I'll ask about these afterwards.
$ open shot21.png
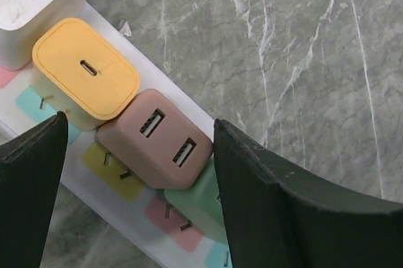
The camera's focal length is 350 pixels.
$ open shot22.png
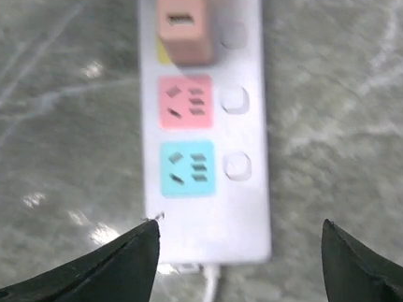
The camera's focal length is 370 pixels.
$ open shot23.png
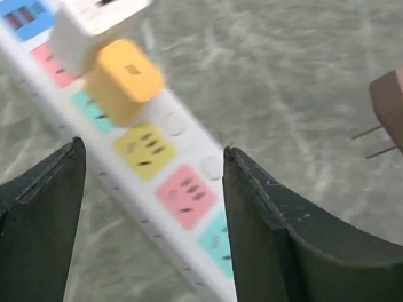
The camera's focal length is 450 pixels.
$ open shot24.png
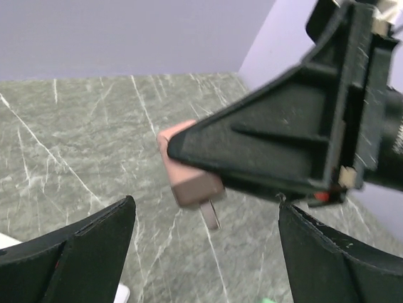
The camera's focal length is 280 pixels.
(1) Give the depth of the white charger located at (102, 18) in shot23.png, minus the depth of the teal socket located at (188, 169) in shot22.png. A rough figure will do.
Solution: 4 cm
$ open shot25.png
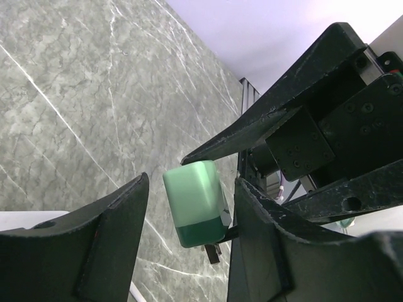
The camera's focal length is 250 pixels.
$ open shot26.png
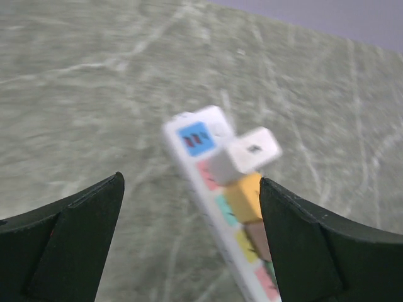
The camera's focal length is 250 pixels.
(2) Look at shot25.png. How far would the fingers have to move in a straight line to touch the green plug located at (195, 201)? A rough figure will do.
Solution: ~2 cm
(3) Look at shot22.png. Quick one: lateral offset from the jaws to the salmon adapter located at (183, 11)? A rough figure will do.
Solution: left: 3 cm
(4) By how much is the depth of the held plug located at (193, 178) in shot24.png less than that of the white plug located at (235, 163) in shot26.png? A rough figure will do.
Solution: 9 cm
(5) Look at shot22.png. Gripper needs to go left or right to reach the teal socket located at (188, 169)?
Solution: left
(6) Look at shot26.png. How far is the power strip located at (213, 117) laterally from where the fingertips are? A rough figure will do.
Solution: right: 2 cm
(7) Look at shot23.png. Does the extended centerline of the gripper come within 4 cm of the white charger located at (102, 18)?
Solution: no
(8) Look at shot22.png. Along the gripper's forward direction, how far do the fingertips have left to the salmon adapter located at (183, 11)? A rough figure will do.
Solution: ~11 cm
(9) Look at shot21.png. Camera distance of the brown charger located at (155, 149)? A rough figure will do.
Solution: ~14 cm
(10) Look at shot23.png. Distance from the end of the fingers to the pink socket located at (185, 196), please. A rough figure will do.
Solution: ~16 cm
